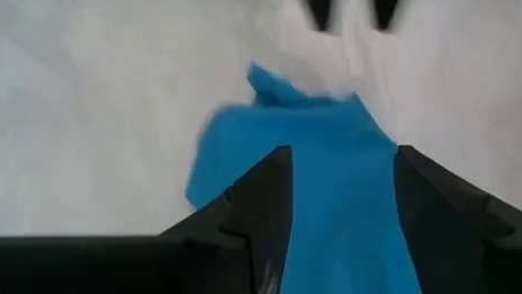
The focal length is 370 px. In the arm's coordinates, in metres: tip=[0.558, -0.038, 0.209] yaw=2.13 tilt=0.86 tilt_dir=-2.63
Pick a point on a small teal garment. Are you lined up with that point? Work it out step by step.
Small teal garment: pixel (349, 266)
Spot straight below the gripper: (308, 245)
Gap right in the image: about 0.030 m
Gap up in the image: about -0.014 m
Image right, in the arm's axes = (cos(yaw), sin(yaw)) = (cos(2.13), sin(2.13)) = (-0.531, 0.848)
Image up, in the arm's axes = (-sin(yaw), cos(yaw)) = (-0.848, -0.531)
Move = gap right * image right + gap up * image up = 0.030 * (-0.531, 0.848) + (-0.014) * (-0.848, -0.531) = (-0.004, 0.033) m
New position = tip + move = (0.558, -0.038) + (-0.004, 0.033) = (0.554, -0.005) m
Distance to move = sqrt((-0.004)^2 + 0.033^2) = 0.033 m
Lined up (within 0.02 m)? 0.033 >= 0.02, so no
